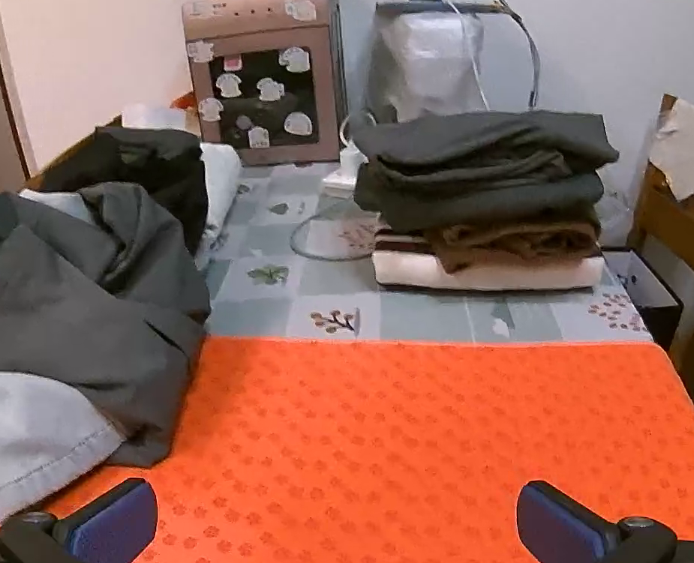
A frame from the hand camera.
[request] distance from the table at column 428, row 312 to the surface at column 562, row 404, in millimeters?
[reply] 195mm
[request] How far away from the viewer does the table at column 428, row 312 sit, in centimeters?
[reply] 62.8cm
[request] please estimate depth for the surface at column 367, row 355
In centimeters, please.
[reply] 56.7cm
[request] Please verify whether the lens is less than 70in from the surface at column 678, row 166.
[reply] yes
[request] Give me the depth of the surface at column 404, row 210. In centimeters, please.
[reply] 59.8cm
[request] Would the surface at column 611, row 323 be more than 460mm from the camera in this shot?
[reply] yes
